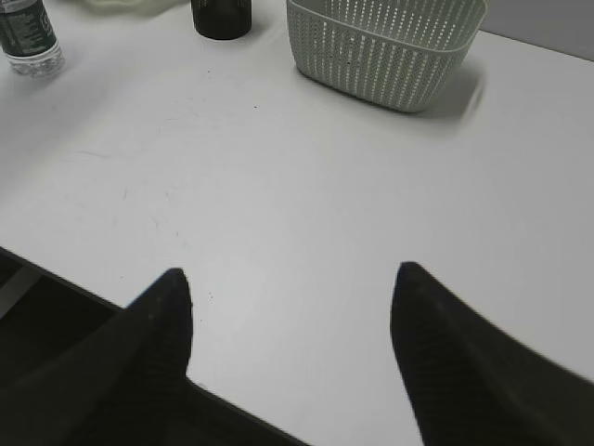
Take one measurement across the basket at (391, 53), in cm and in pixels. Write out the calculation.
Actual span: about 19.1 cm
Edges: (293, 56), (464, 56)
Apparent span = 464 - 293 = 171 px
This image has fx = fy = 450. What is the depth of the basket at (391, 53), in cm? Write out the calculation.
Depth = focal length * actual span / apparent span = 450 * 19.1 / 171 = 50.3 cm
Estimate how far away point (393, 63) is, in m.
0.47
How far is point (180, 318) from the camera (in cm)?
10.8
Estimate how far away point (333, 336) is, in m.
0.35
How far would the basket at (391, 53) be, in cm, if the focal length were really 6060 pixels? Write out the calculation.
Depth = focal length * actual span / apparent span = 6060 * 19.1 / 171 = 676.9 cm
